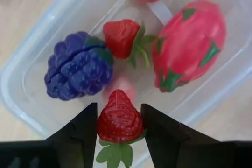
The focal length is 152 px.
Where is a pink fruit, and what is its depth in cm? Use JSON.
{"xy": [189, 44], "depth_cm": 10.1}
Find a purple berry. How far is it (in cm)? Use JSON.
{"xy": [78, 65], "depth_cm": 10.2}
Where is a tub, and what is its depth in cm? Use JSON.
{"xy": [16, 101], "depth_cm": 15.5}
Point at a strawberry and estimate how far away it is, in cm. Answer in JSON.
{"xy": [119, 118], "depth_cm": 9.2}
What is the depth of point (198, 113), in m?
0.169
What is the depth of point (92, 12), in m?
0.136
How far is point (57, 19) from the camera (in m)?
0.136
